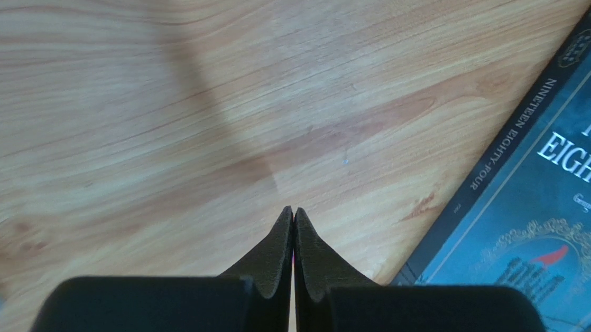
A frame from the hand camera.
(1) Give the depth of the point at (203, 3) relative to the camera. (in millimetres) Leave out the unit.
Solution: 124
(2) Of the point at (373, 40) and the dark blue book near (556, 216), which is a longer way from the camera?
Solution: dark blue book near (556, 216)
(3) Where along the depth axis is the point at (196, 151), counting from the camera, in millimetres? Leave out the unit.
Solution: 149
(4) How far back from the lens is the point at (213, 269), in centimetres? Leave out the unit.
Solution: 18.0
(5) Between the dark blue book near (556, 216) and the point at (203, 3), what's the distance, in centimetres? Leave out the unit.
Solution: 21.5
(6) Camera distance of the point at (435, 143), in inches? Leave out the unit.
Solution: 7.0
